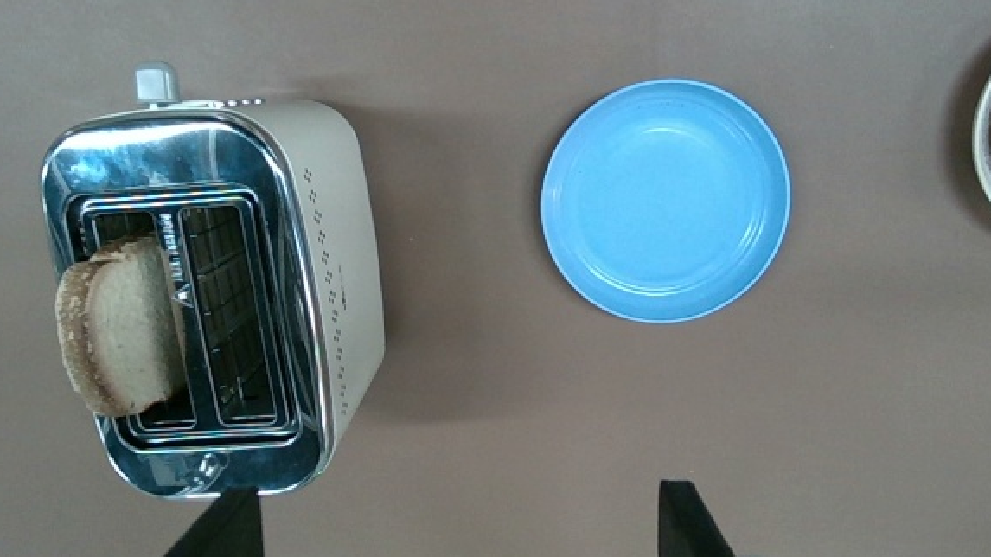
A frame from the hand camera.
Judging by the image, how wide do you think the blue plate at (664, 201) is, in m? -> Roughly 0.198 m.
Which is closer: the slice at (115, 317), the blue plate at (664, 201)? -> The slice.
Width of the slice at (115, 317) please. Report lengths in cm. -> Roughly 6.8 cm.
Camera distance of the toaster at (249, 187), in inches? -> Roughly 14.9 in.
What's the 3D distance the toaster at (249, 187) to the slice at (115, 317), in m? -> Roughly 0.105 m.
